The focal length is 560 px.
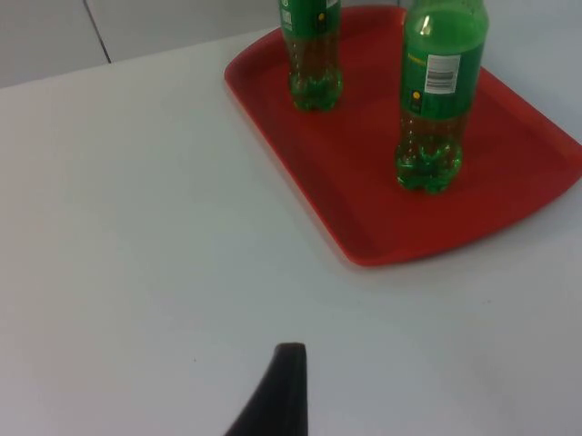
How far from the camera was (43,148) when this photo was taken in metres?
0.63

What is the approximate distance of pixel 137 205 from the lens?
561mm

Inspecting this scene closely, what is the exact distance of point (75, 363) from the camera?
0.45m

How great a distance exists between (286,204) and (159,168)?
151mm

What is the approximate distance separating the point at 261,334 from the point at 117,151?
0.29 meters

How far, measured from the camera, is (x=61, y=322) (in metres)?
0.48

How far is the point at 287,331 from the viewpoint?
454mm

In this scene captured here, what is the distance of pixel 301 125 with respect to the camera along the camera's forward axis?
613mm

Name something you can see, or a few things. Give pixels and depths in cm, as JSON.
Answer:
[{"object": "tray", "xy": [364, 209], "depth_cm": 52.7}]

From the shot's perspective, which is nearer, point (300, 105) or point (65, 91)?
point (300, 105)

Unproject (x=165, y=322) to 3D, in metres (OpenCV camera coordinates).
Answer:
(-0.109, 0.079, 0.470)

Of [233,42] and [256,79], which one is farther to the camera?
[233,42]

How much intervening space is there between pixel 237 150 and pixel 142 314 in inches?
8.36

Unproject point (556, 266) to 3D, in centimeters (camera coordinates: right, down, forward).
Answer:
(21.9, 3.3, 47.2)

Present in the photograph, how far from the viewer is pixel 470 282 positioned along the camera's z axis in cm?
46.9

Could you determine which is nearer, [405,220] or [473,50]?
[473,50]

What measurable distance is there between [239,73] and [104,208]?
0.23 m

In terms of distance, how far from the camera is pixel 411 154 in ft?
1.68
